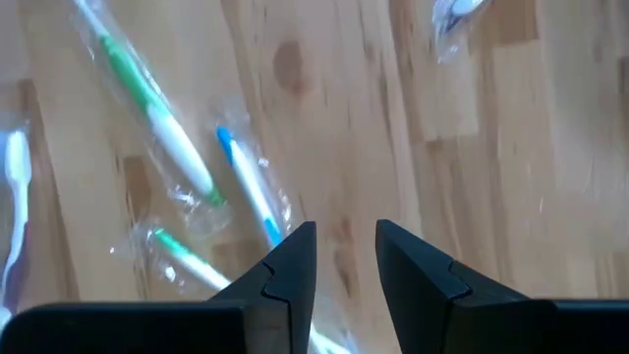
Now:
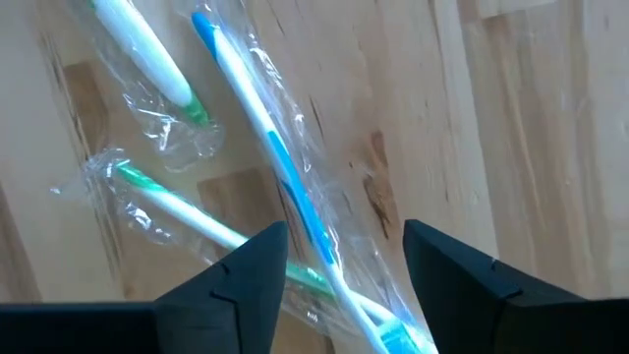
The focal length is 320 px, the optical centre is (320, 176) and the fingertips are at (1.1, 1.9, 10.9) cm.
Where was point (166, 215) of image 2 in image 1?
[187, 271]
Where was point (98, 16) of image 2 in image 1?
[153, 131]
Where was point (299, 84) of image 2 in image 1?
[290, 182]
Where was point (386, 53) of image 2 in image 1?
[355, 162]
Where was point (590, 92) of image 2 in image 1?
[504, 198]
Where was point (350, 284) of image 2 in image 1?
[320, 332]
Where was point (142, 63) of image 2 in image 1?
[180, 163]
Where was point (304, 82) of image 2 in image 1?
[294, 181]
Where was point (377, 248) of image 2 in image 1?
[342, 305]
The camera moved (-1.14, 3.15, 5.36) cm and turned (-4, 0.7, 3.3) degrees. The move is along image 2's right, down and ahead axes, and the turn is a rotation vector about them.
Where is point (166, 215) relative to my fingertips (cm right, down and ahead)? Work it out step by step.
Same point in image 1: (187, 271)
Lens distortion: small
With the camera's turn undone = (187, 271) rotated by (4, -0.7, -3.3) degrees = (190, 255)
Disparity in y = 255 - 215 = 40 px
Pixels from centre = 255 - 176 = 79 px
Depth = (focal length * move down - pixels from centre * move ahead) / disparity = (320 * 3.15 - 79 * 5.36) / 40 = (1008 - 423.44) / 40 = 584.56 / 40 = 14.6 cm
Right of the camera = (x - centre x) * depth / focal length = (166 - 320) * 14.6 / 320 = -7.0 cm
Down from the camera = (y - centre y) * depth / focal length = (215 - 176) * 14.6 / 320 = 1.8 cm
From the fingertips = (right, down, depth) - fingertips = (-7.0, 1.8, 14.6) - (1.1, 1.9, 10.9) = (-8.1, -0.1, 3.7) cm
Is that point where the fingertips would close? no
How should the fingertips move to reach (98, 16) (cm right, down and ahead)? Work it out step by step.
Same point in image 1: (153, 131)
Lens distortion: small
With the camera's turn undone = (153, 131) rotated by (4, -0.7, -3.3) degrees = (143, 118)
Disparity in y = 118 - 16 = 102 px
Pixels from centre = 118 - 176 = -58 px
Depth = (focal length * move down - pixels from centre * move ahead) / disparity = (320 * 3.15 - (-58) * 5.36) / 102 = (1008 - (-310.88)) / 102 = 1318.88 / 102 = 12.9 cm
Right of the camera: about -9.1 cm
Down from the camera: about -6.6 cm
From the fingertips = (right, down, depth) - fingertips = (-9.1, -6.6, 12.9) - (1.1, 1.9, 10.9) = (-10.2, -8.5, 2.0) cm
Is that point where the fingertips would close? no
